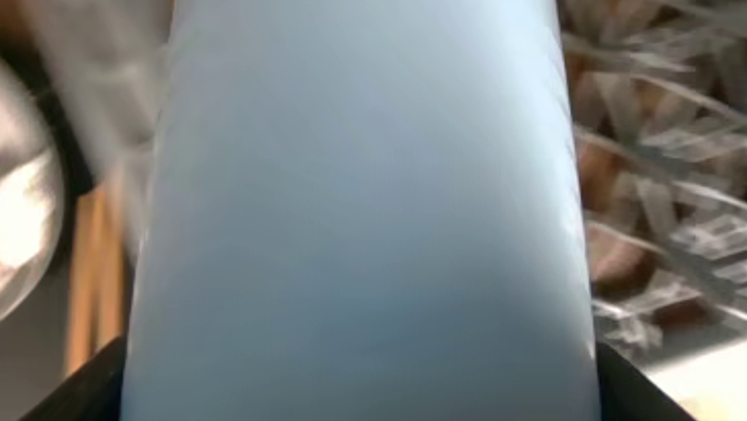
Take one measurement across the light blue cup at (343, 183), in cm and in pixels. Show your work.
Real size ≈ 5.6 cm
Endpoints: (152, 183), (575, 183)
Apparent size = 575 - 152 = 423 px
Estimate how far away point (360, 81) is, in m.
0.08
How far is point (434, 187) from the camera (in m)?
0.07
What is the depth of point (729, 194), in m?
0.33
